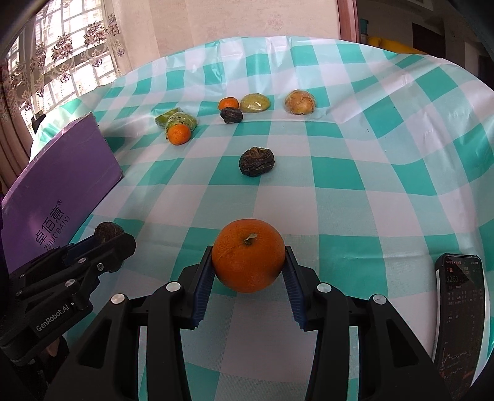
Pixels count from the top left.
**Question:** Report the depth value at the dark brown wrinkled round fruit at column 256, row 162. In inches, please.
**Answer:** 7.6 in.

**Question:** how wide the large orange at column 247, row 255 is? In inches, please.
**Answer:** 1.6 in.

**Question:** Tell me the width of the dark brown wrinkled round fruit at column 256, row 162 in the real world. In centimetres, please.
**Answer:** 3.9 cm.

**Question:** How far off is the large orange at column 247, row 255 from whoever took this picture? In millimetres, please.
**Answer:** 93 mm.

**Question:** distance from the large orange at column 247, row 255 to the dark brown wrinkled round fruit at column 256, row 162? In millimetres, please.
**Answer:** 122 mm.

